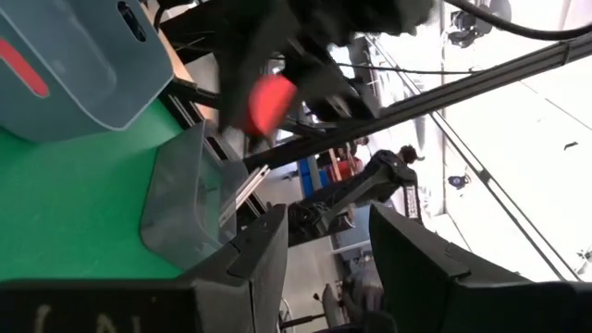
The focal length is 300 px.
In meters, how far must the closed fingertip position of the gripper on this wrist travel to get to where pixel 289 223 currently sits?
0.682

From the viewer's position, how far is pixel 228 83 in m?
0.168

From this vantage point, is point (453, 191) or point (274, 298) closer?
point (274, 298)

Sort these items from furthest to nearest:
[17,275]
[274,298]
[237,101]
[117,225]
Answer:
[117,225] → [17,275] → [237,101] → [274,298]

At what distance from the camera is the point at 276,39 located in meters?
0.169

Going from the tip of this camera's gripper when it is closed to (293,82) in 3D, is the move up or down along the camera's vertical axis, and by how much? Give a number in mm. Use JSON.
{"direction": "up", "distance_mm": 74}

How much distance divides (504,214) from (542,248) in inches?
19.50

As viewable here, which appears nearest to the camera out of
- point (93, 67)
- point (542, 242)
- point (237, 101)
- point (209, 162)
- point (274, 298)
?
point (274, 298)

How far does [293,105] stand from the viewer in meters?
0.193

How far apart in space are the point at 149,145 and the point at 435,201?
442.3 cm

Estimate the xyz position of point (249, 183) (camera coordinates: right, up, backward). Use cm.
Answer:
(-9.4, -2.7, -57.8)

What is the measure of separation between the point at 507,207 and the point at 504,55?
5.447 ft

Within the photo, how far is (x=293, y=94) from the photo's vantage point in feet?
0.622

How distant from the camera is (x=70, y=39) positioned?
1.070ft

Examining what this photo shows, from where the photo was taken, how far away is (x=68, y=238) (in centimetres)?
25.9

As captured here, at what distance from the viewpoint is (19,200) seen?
23.0cm

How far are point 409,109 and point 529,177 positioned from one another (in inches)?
138.48

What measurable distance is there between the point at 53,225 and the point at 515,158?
408.7cm

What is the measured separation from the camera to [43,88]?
0.214 m

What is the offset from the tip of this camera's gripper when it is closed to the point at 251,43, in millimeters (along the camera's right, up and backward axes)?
(-36, 88, -54)

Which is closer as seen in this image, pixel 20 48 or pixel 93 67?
pixel 20 48

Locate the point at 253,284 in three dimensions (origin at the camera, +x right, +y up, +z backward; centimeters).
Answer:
(-0.9, -2.4, -6.1)

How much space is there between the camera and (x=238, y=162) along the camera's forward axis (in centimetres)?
51.6

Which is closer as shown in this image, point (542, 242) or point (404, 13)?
point (404, 13)

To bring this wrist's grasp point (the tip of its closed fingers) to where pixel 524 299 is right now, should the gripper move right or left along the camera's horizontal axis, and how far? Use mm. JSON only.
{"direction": "right", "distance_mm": 21}

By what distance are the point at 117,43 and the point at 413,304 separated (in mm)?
430

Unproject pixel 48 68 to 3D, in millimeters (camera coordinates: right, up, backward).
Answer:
(-174, 70, -207)
